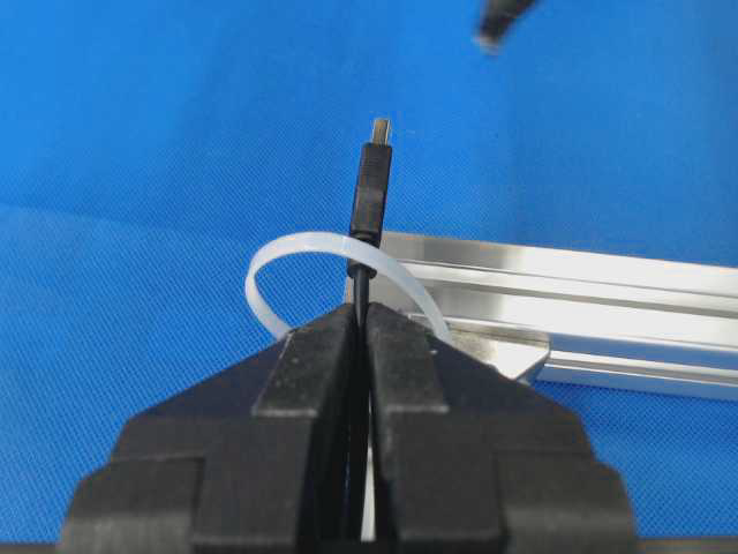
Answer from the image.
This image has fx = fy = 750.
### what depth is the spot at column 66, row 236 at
241 millimetres

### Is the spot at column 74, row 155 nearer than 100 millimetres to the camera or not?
no

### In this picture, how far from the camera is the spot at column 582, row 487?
74 millimetres

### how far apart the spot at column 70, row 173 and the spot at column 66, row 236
27 millimetres

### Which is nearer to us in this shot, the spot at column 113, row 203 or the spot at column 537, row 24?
the spot at column 113, row 203

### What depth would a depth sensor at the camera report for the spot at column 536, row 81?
284 millimetres

